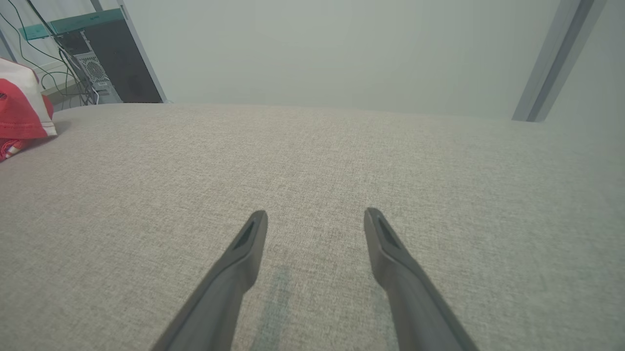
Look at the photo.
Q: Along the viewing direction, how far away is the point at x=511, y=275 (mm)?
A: 115
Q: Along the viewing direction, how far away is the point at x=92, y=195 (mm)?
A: 187
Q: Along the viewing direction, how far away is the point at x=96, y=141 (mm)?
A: 275
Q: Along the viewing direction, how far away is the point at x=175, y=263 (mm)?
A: 132
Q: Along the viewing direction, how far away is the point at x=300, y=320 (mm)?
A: 106
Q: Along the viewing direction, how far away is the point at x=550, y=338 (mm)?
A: 94
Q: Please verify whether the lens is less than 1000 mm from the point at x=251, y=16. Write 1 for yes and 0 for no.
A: 1
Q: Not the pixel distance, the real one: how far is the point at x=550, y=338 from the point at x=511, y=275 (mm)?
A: 28
